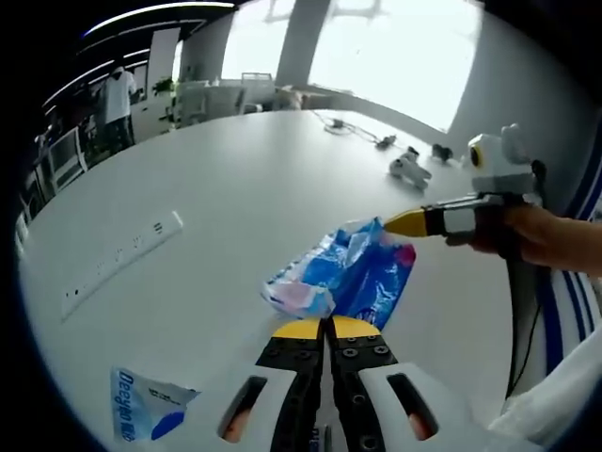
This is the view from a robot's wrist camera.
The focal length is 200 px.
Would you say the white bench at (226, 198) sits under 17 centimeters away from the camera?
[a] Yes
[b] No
b
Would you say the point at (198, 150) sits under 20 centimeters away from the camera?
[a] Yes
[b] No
b
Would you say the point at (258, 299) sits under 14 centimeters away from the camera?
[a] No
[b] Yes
a
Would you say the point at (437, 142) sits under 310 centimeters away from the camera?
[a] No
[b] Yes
b
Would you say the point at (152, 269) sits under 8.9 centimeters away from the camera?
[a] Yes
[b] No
b
